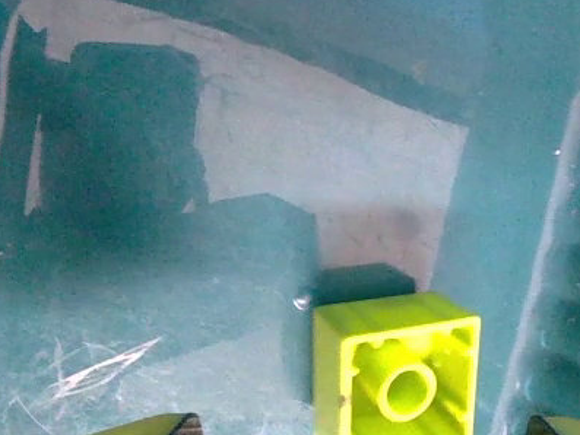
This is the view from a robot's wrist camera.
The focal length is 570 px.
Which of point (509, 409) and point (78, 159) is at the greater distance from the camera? From the camera's viewpoint, the farther of point (509, 409) and point (78, 159) is point (509, 409).
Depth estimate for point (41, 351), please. From the lens, point (41, 351) is about 11.6 centimeters away.
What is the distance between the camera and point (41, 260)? The distance from the camera to point (41, 260) comes out to 11.4 centimeters.
